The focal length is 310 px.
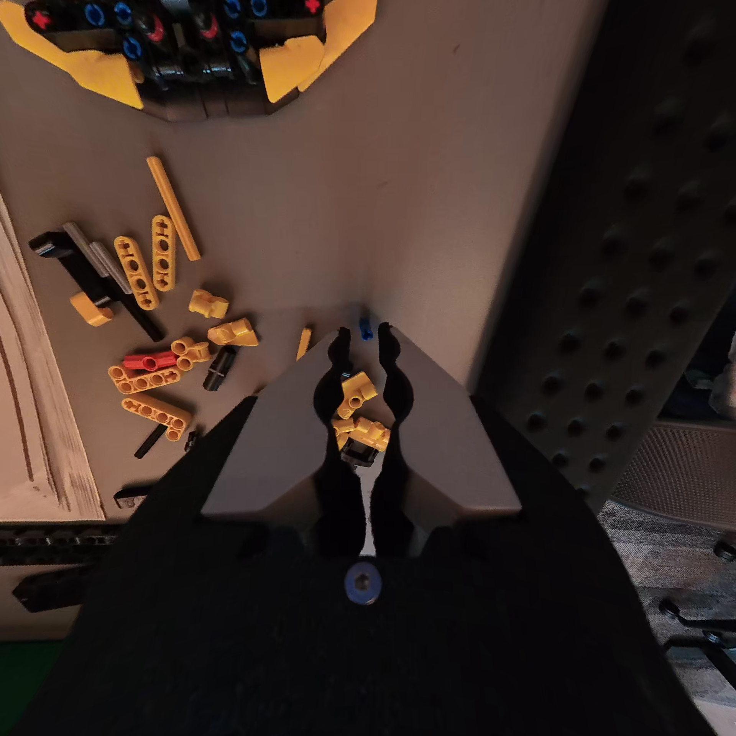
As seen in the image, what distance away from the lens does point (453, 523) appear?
2.50 inches

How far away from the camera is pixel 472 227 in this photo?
0.469 feet

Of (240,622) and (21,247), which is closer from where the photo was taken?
(240,622)

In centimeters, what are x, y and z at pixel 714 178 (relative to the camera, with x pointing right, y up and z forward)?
(13.7, 7.5, 12.2)

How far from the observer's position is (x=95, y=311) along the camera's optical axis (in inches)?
5.43

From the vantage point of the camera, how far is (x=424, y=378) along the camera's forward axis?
103mm

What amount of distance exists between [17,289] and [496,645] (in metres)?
0.210

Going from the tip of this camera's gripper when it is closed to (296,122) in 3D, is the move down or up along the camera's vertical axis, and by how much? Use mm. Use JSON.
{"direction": "up", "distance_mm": 84}

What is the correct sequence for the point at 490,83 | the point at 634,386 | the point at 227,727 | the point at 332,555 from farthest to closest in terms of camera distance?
the point at 332,555 → the point at 634,386 → the point at 490,83 → the point at 227,727

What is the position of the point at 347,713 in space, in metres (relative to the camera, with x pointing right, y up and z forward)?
(-0.003, -0.042, 0.038)

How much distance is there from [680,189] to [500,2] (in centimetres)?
10.0

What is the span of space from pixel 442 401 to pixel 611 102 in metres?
0.129

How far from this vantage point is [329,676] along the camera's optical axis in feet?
0.133

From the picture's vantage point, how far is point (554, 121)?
0.425 ft

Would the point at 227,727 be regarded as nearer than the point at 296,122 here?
Yes

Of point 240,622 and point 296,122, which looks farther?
point 296,122

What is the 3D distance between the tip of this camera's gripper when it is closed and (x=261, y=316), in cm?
5.3

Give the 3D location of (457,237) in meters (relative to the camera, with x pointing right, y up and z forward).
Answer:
(0.042, 0.061, 0.144)

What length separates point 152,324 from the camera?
14.6 cm

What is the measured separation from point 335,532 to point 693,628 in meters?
2.432

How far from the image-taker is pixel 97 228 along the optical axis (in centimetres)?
13.2

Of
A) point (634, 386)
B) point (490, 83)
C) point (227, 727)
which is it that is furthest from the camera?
point (634, 386)

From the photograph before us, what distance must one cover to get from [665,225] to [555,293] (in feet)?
0.160

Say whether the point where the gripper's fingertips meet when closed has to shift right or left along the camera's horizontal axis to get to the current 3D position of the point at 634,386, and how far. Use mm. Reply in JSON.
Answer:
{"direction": "right", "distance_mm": 134}

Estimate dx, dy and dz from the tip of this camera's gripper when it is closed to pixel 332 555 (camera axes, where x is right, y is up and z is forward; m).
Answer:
(-0.023, -0.134, 0.044)

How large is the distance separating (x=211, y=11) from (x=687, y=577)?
2.241 meters

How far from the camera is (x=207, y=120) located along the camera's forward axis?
0.121 m
